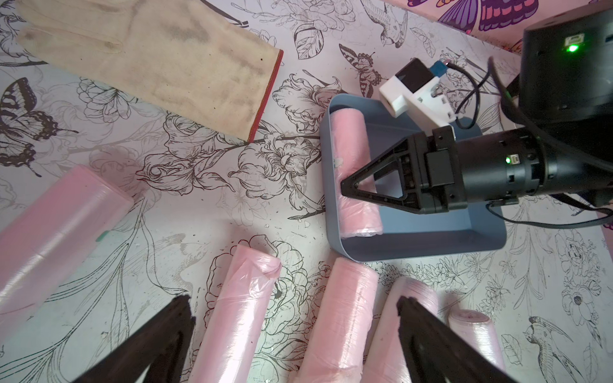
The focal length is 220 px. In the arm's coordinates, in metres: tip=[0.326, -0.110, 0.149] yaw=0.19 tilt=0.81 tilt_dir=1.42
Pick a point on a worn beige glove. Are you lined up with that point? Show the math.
Worn beige glove: at (162, 49)
Spot straight below the gripper: (260, 284)
Offset right in the picture: about -0.107 m
Offset up in the picture: about 0.214 m
Picture right, in the arm's axes = (cos(yaw), sin(yaw)) = (cos(0.19), sin(0.19)) = (0.982, 0.189)
Picture up, in the arm's axes = (-sin(yaw), cos(yaw)) = (-0.189, 0.982)
Move = offset right * picture right + offset up * picture up = -0.107 * (0.982, 0.189) + 0.214 * (-0.189, 0.982) = (-0.146, 0.190) m
New position = tip + move = (0.326, -0.110) + (-0.146, 0.190) = (0.180, 0.080) m
Distance to move = sqrt((-0.146)^2 + 0.190^2) = 0.240 m
Lined up (within 0.02 m)? 0.240 >= 0.02, so no
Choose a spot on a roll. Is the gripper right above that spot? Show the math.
Roll: at (226, 351)
Spot straight below the gripper: (260, 284)
Offset right in the picture: about -0.023 m
Offset up in the picture: about -0.046 m
Picture right, in the arm's axes = (cos(yaw), sin(yaw)) = (cos(0.19), sin(0.19)) = (0.982, 0.189)
Picture up, in the arm's axes = (-sin(yaw), cos(yaw)) = (-0.189, 0.982)
Move = offset right * picture right + offset up * picture up = -0.023 * (0.982, 0.189) + (-0.046) * (-0.189, 0.982) = (-0.014, -0.050) m
New position = tip + move = (0.326, -0.110) + (-0.014, -0.050) = (0.312, -0.160) m
Distance to move = sqrt((-0.014)^2 + (-0.050)^2) = 0.052 m
Lined up (within 0.02 m)? 0.052 >= 0.02, so no
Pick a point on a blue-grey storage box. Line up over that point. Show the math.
Blue-grey storage box: at (467, 230)
Spot straight below the gripper: (260, 284)
Offset right in the picture: about 0.321 m
Offset up in the picture: about 0.053 m
Picture right, in the arm's axes = (cos(yaw), sin(yaw)) = (cos(0.19), sin(0.19)) = (0.982, 0.189)
Picture up, in the arm's axes = (-sin(yaw), cos(yaw)) = (-0.189, 0.982)
Move = offset right * picture right + offset up * picture up = 0.321 * (0.982, 0.189) + 0.053 * (-0.189, 0.982) = (0.305, 0.113) m
New position = tip + move = (0.326, -0.110) + (0.305, 0.113) = (0.631, 0.003) m
Distance to move = sqrt(0.305^2 + 0.113^2) = 0.325 m
Lined up to begin with (within 0.02 m)? 0.325 >= 0.02, so no
